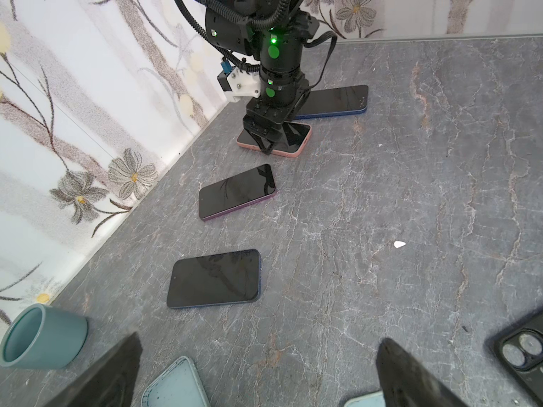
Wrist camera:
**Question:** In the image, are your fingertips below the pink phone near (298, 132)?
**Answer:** yes

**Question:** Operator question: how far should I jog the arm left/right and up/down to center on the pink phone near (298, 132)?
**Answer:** right: 8.2 centimetres, up: 0.9 centimetres

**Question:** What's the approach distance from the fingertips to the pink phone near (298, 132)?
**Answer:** 40.2 centimetres

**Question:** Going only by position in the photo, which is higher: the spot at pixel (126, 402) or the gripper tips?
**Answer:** the gripper tips

